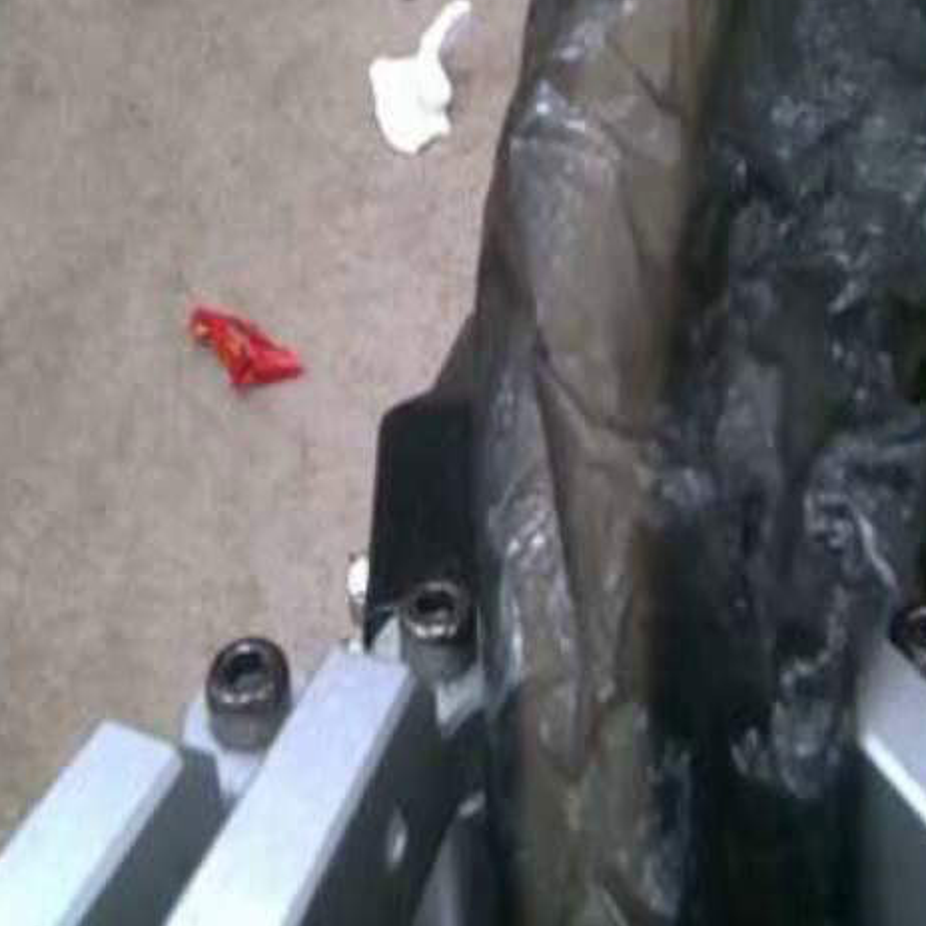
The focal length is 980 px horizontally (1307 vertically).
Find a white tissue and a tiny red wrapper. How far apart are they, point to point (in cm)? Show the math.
White tissue: pixel (412, 82), depth: about 81.6 cm
Tiny red wrapper: pixel (252, 358), depth: about 68.5 cm
Difference in the image plane: about 20.2 cm
Depth difference = 81.6 - 68.5 = 13.1 cm
Total distance = sqrt(difference in the image plane^2 + depth difference^2) = sqrt(20.2^2 + 13.1^2) = 24.1 cm
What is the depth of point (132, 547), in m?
0.617
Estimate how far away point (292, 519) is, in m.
0.630
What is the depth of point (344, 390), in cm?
68.1
